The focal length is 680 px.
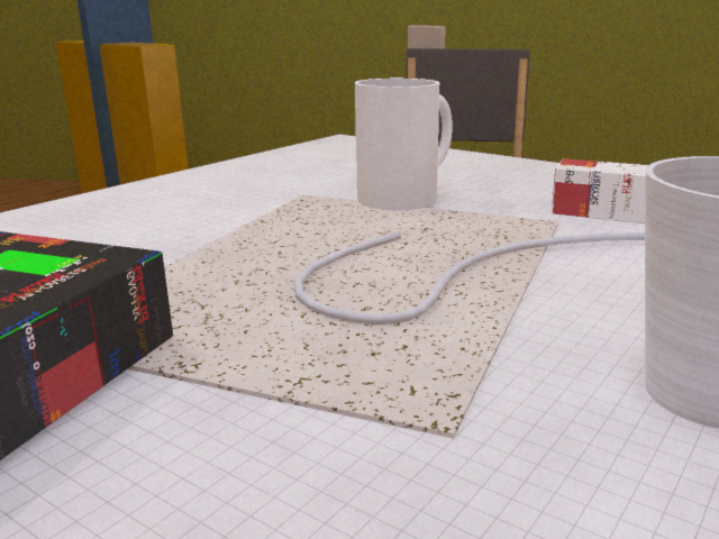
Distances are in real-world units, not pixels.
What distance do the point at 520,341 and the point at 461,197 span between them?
1.008ft

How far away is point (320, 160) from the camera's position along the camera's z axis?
829mm

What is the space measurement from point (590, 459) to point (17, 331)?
240mm

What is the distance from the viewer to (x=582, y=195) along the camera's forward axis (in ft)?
1.93

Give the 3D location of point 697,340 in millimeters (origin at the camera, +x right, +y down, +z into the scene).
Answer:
(144, 30, 283)

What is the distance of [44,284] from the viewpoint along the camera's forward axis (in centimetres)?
32.6

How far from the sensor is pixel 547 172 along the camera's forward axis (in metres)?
0.76

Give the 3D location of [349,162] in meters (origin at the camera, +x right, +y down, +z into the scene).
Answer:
(-0.011, -0.128, 0.815)

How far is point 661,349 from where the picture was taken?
0.991 ft

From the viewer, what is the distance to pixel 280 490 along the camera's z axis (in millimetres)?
267

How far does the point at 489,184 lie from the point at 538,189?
52 millimetres

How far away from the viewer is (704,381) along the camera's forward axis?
28.8 centimetres

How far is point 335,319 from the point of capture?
403 mm

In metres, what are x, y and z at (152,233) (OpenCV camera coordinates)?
(-0.170, -0.030, 0.571)

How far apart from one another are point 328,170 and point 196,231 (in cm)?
24.3

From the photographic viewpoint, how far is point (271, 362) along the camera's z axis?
35.6 cm

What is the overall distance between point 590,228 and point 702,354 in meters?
0.29

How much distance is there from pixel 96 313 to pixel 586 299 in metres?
0.29
